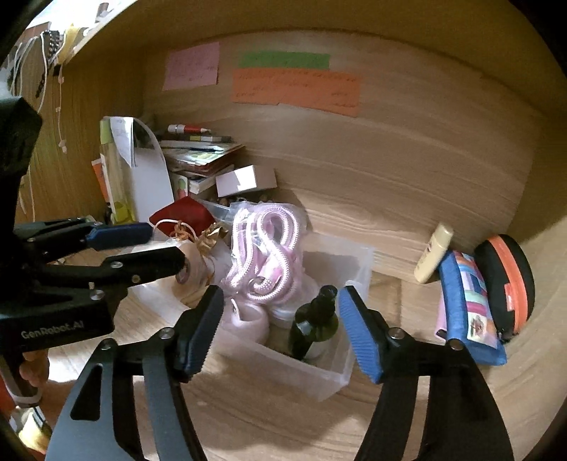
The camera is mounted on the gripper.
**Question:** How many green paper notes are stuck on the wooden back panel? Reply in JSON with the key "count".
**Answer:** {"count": 1}

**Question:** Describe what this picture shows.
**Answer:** Black gripper fingers reach towards a clear plastic bin holding a coiled pink cord and other items, with papers, pens, pouches and cases around it on a wooden surface.

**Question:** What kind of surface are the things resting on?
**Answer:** A light wooden desk or shelf

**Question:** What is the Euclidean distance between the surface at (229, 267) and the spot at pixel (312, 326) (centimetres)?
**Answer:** 12.6 cm

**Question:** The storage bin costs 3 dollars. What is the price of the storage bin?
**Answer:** The storage bin costs 3 dollars.

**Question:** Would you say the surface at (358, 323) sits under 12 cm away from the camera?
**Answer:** Yes

